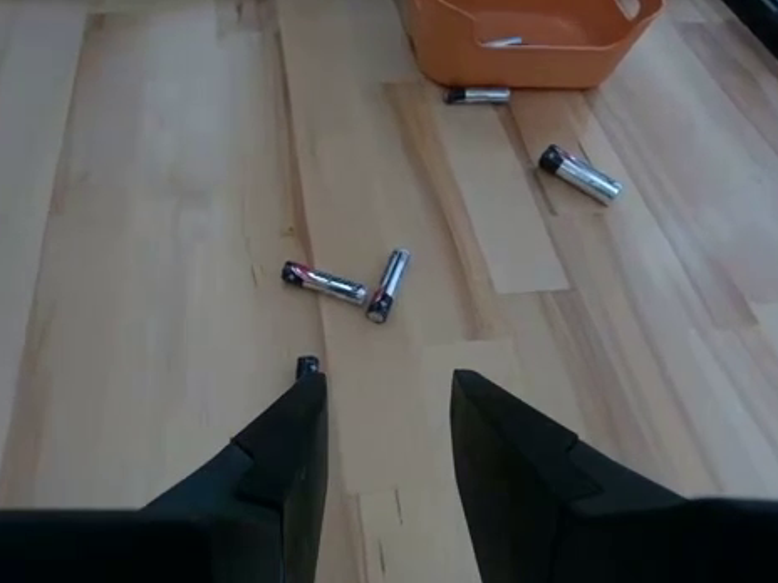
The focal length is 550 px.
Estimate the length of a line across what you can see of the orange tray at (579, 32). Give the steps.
Actual size ≈ 14.1 cm
Edge pixels: (413, 42), (632, 42)
Apparent size = 632 − 413 = 219 px
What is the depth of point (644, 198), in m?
0.332
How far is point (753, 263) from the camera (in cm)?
31.0
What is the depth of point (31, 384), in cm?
24.1
